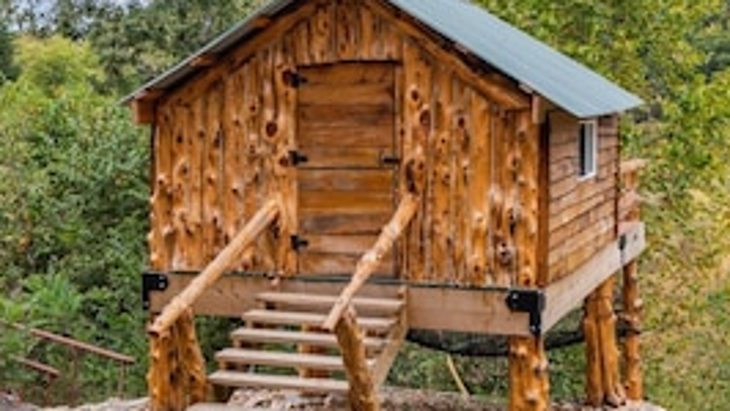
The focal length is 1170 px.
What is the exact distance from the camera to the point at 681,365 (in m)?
17.6

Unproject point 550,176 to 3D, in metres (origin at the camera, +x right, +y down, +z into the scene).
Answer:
(1.67, -0.27, 10.57)

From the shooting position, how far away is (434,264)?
1076 centimetres

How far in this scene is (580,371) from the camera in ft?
56.9

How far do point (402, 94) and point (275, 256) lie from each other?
1982mm

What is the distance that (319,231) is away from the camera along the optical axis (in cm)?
1113

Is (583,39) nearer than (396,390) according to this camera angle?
No

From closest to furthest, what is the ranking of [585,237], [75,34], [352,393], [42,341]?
[352,393] < [585,237] < [42,341] < [75,34]

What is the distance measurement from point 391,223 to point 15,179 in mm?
8619

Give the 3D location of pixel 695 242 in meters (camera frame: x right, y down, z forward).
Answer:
(5.30, 0.57, 18.95)

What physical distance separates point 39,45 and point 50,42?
7.24ft

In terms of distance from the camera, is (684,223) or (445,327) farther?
(684,223)

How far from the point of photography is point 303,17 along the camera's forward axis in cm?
1089

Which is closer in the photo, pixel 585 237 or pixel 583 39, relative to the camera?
pixel 585 237

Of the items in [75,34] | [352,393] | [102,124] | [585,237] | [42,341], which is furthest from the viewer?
[75,34]

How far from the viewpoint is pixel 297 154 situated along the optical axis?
36.3 ft

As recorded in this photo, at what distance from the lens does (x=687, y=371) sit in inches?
676

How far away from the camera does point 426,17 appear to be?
33.9 feet

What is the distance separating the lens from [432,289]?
1077 cm

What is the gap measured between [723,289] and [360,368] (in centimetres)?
1045

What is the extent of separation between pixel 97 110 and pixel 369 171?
27.5 feet

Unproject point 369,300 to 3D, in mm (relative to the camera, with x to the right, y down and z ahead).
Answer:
(34, 849, 10671)

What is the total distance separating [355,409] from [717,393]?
298 inches
